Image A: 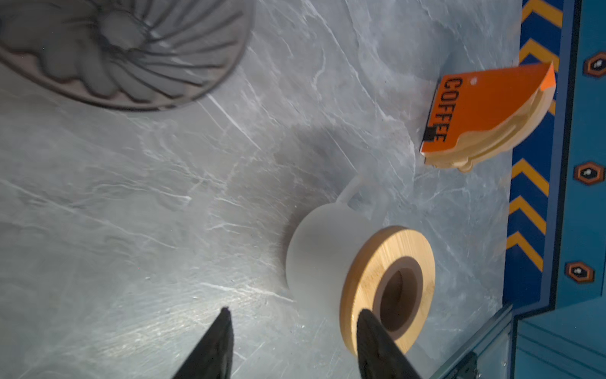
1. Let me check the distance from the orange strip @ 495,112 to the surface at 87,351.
about 43.7 cm
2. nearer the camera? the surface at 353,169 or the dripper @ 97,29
the dripper @ 97,29
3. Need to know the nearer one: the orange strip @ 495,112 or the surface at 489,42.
the orange strip @ 495,112
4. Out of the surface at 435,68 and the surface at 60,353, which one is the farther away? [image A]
the surface at 435,68
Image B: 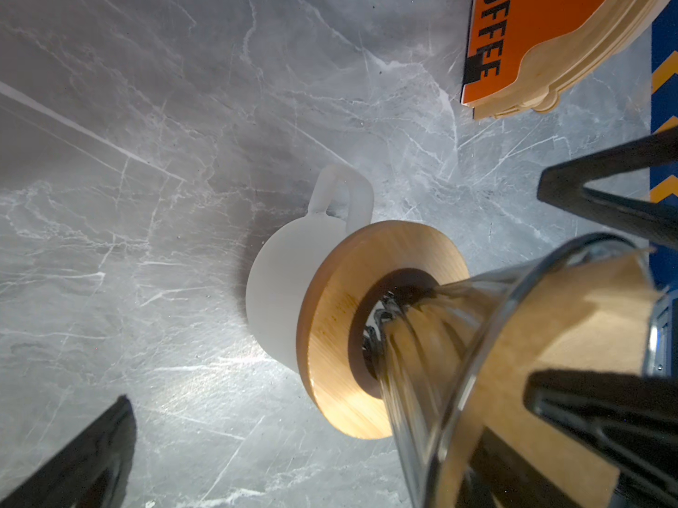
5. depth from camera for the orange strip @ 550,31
about 24.0 cm
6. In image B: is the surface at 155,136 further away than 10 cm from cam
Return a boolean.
true
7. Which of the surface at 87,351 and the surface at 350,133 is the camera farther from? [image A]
the surface at 350,133
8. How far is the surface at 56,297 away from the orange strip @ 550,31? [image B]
about 35.8 cm
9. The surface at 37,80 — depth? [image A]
about 14.0 cm
